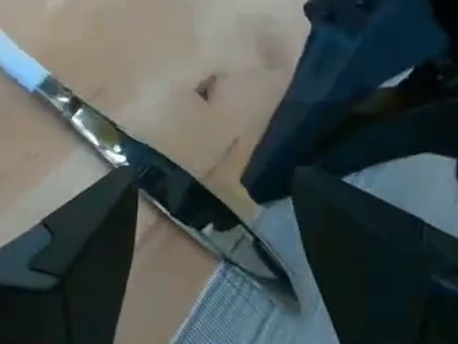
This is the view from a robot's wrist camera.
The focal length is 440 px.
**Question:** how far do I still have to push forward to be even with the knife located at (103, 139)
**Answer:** About 5.1 centimetres.

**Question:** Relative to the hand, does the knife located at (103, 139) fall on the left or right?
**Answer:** Left.

